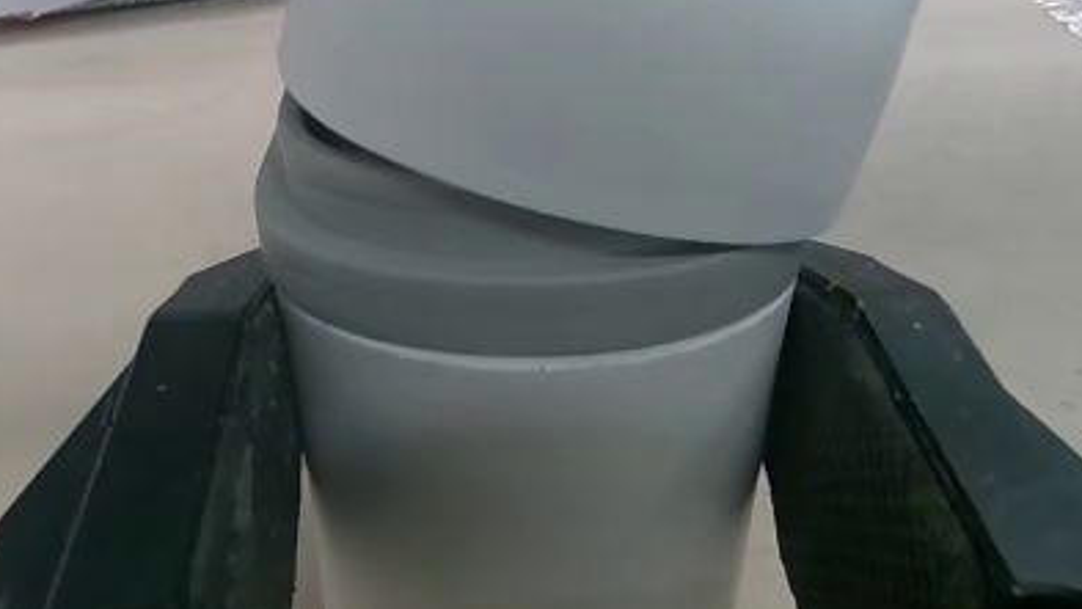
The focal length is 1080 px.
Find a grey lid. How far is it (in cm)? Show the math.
Position in the image: (400, 260)
Endpoints: (258, 198), (716, 330)
Size in pixels = √((716 - 258)² + (330 - 198)²) = 477 px
True size ≈ 3.4 cm
Distance = focal length × true size / size in pixels = 1080 × 3.4 / 477 = 7.7 cm
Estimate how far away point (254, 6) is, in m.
0.352
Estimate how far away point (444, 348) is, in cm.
7.3
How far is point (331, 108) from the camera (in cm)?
7.2
